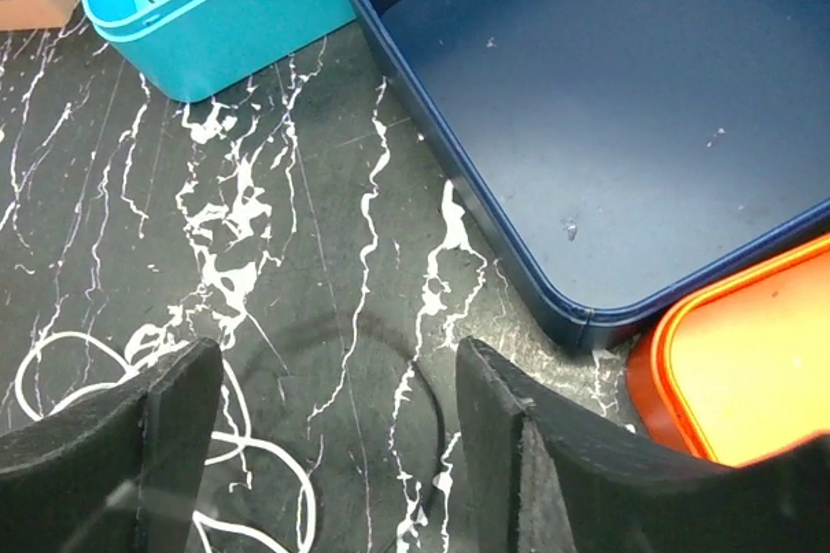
Operator: How much more must the gripper move forward for its fingers to be level with the orange tray at (795, 354)? Answer in a sentence.
Robot: That'd be 0.025 meters.
Operator: Advance the TCP 0.2 meters along its approach direction: would it remain short of the dark navy plastic tray at (678, 98)?
Robot: nope
Operator: How far to the left or right of where the gripper is pointing is the orange tray at (795, 354)? Tell me briefly.
Robot: Close to 0.154 meters right.
Operator: How far is the dark navy plastic tray at (678, 98) displaced sideways from the gripper fingers? Reply in plain English.
Robot: 0.133 meters right to line up with the dark navy plastic tray at (678, 98).
